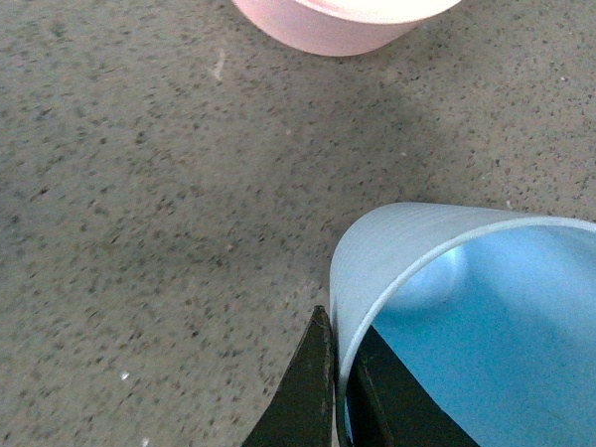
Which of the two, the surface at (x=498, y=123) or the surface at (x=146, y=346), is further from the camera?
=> the surface at (x=498, y=123)
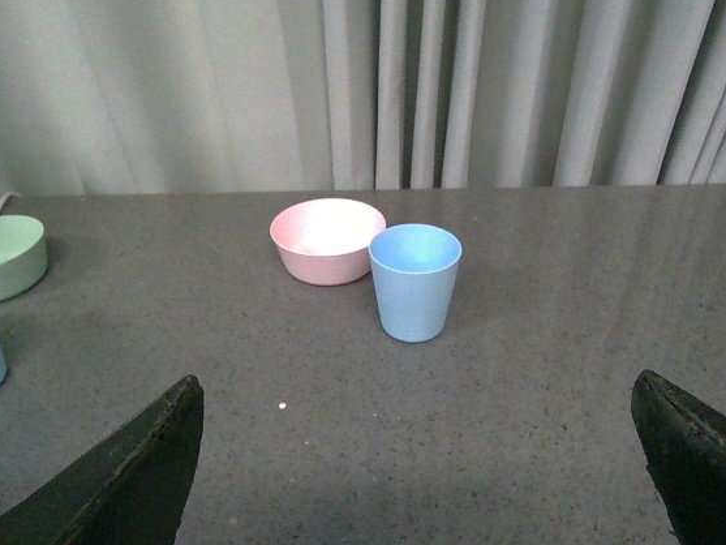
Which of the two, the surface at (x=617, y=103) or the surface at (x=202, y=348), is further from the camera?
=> the surface at (x=617, y=103)
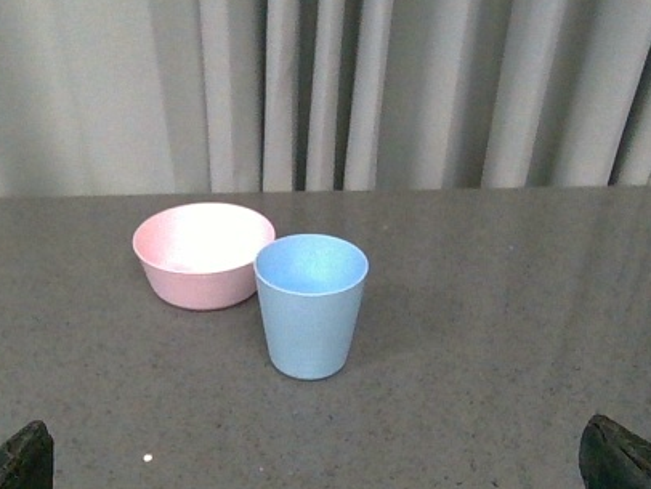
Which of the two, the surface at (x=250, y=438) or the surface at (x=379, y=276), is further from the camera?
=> the surface at (x=379, y=276)
